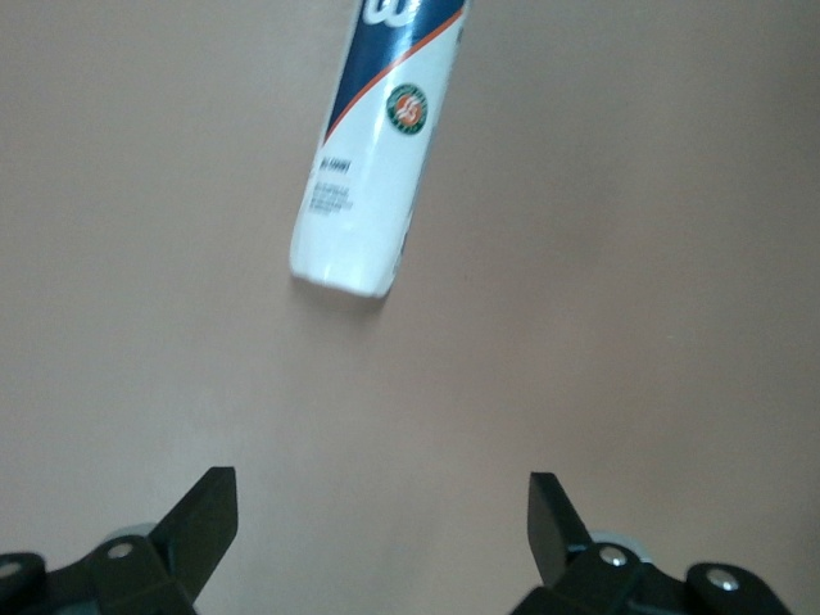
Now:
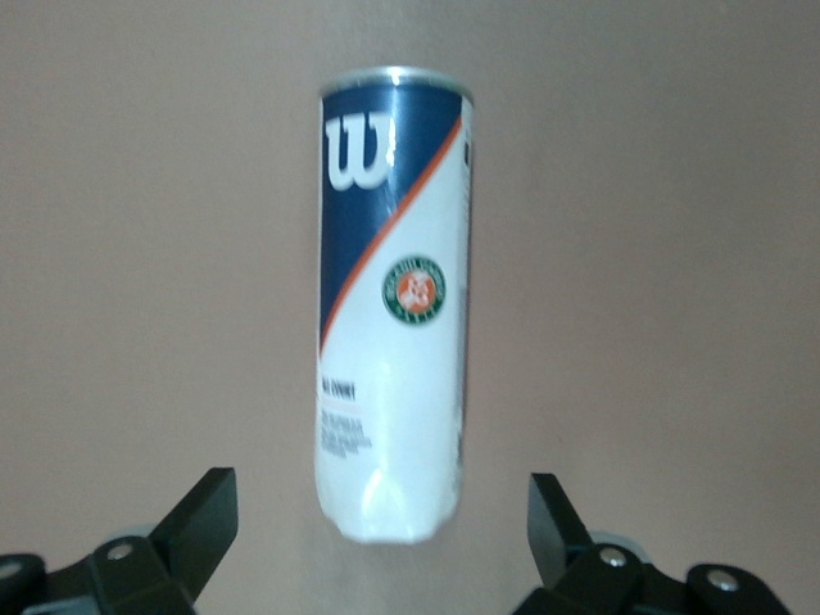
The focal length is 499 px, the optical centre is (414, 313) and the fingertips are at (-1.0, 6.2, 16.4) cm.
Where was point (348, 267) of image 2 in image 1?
[365, 79]
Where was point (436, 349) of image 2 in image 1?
[411, 156]
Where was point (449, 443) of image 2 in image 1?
[400, 232]
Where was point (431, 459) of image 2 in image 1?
[389, 234]
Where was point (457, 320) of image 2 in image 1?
[427, 144]
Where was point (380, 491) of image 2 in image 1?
[347, 246]
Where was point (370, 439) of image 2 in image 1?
[351, 204]
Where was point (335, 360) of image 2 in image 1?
[338, 144]
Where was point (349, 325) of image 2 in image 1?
[355, 120]
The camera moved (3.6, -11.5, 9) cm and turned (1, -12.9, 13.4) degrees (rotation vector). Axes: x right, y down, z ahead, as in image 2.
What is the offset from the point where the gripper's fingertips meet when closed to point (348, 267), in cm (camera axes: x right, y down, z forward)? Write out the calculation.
Same point in image 1: (365, 79)
Lens distortion: small
Without the rotation = (365, 79) rotated by (-1, 12.9, -13.4) degrees = (425, 96)
Shift in y = 96 - 267 = -171 px
Pixels from centre = 96 - 313 = -217 px
Depth = (focal length * move down - pixels from centre * move ahead) / shift = (499 * (-11.5) - (-217) * 9) / (-171) = (-5738.5 - (-1953)) / (-171) = -3785.5 / (-171) = 22.1 cm
Right of the camera = (x - centre x) * depth / focal length = (348 - 414) * 22.1 / 499 = -2.9 cm
Down from the camera = (y - centre y) * depth / focal length = (267 - 313) * 22.1 / 499 = -2.0 cm
From the fingertips = (right, down, depth) - fingertips = (-2.9, -2.0, 22.1) - (-1.0, 6.2, 16.4) = (-1.9, -8.2, 5.7) cm
If I closed now, would that point be between the fingertips? no
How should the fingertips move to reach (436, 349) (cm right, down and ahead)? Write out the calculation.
Same point in image 1: (411, 156)
Lens distortion: small
Without the rotation = (411, 156) rotated by (-1, 12.9, -13.4) degrees = (488, 155)
Shift in y = 155 - 349 = -194 px
Pixels from centre = 155 - 313 = -158 px
Depth = (focal length * move down - pixels from centre * move ahead) / shift = (499 * (-11.5) - (-158) * 9) / (-194) = (-5738.5 - (-1422)) / (-194) = -4316.5 / (-194) = 22.2 cm
Right of the camera = (x - centre x) * depth / focal length = (436 - 414) * 22.2 / 499 = 1.0 cm
Down from the camera = (y - centre y) * depth / focal length = (349 - 313) * 22.2 / 499 = 1.6 cm
From the fingertips = (right, down, depth) - fingertips = (1.0, 1.6, 22.2) - (-1.0, 6.2, 16.4) = (2.0, -4.6, 5.8) cm
If I closed now, would that point be between the fingertips? no
